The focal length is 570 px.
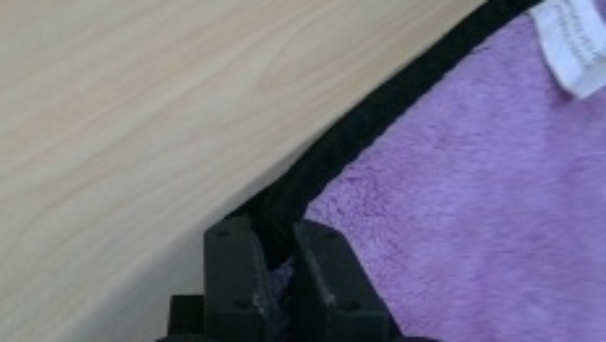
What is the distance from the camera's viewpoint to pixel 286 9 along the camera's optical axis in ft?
0.684

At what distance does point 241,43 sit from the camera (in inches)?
7.55

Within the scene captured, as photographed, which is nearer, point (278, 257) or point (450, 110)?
point (278, 257)

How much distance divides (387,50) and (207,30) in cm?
6.3

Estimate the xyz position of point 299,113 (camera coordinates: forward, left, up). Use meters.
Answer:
(0.179, 0.002, 0.017)

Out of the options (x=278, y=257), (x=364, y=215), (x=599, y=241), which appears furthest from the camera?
(x=599, y=241)

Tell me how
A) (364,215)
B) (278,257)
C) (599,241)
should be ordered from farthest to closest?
(599,241), (364,215), (278,257)

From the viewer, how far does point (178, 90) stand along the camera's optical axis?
173 mm

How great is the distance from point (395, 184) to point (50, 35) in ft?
0.376

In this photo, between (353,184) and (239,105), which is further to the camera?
(239,105)

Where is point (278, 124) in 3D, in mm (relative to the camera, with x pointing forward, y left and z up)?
(174, 8, 14)

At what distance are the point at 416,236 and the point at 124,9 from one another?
0.121 metres

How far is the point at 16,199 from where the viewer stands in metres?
0.136

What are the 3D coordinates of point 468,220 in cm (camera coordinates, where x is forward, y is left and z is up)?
(15.4, -4.2, -1.3)

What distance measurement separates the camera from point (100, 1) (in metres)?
0.188

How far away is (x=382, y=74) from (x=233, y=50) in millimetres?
51

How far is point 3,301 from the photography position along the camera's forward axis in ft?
0.393

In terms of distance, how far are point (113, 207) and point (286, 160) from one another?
0.169 feet

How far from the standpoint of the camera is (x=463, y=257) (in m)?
0.143

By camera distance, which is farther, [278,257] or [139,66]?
[139,66]

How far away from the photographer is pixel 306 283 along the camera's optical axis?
9.0 centimetres

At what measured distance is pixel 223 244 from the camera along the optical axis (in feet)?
0.320
